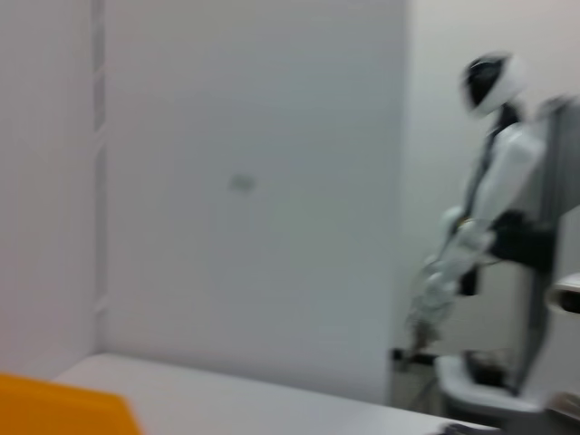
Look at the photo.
Compute the depth of the surface at [469, 24] in camera coordinates. In meters, please. Leave out the unit.

2.17

Which is nearer to us in this shot, the surface at [546, 401] or the surface at [155, 161]?

surface at [155, 161]

does the surface at [497, 238] sit closer to the lens than the surface at [425, 217] does
Yes or no?

Yes

What's the 3D distance the surface at [277, 370] to the surface at [425, 217]? In meters, please. Leave out the unit.

1.67

depth of the surface at [277, 370]
In meters, please. Leave out the unit.

0.73

Quick one: depth of the surface at [159, 185]? In meters, please. Leave out the unit.

0.74

what's the real distance the surface at [546, 401] to the surface at [155, 161]
In meters, please. Leave out the unit.

1.59

